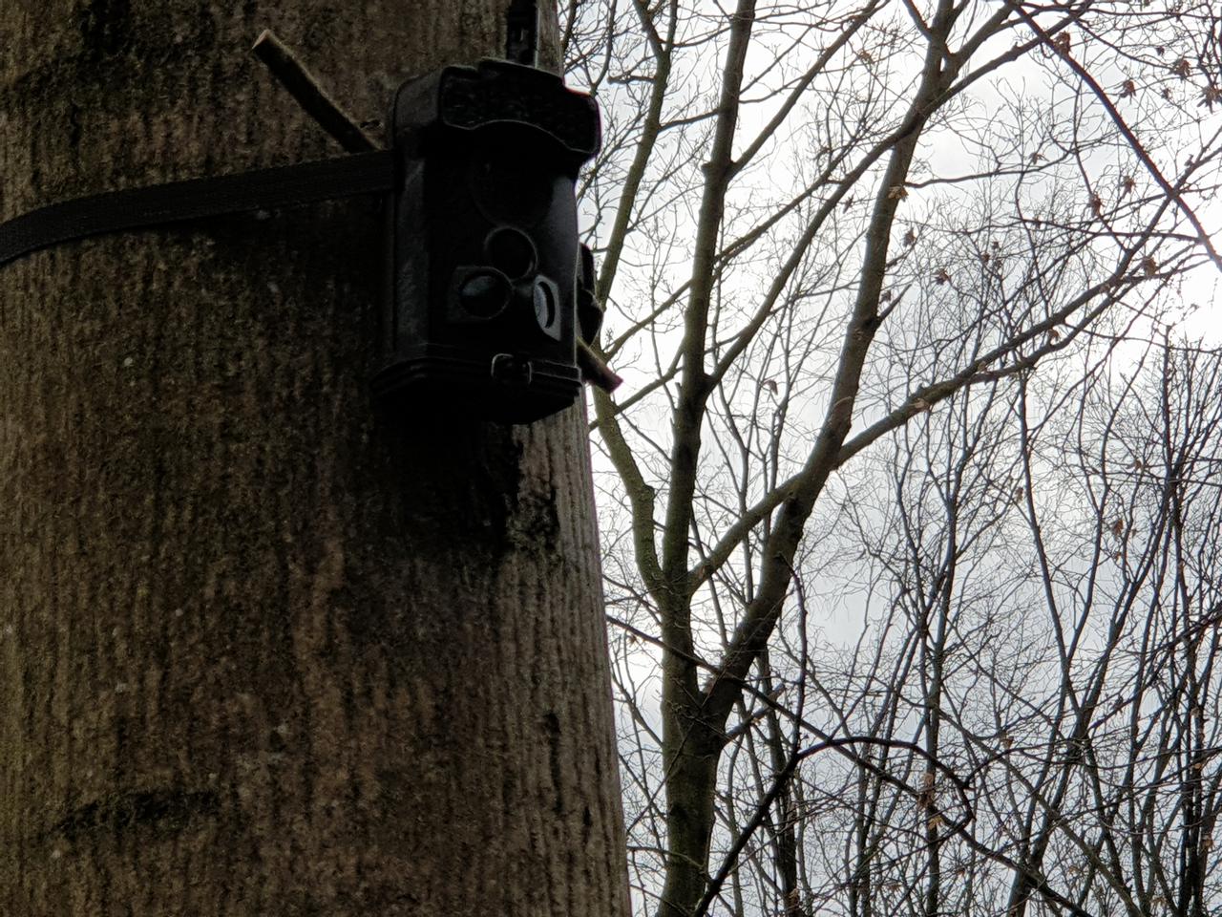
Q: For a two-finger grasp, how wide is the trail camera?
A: 76 mm
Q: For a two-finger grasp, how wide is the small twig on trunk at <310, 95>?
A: 10 mm
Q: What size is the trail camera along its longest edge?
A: 136 mm
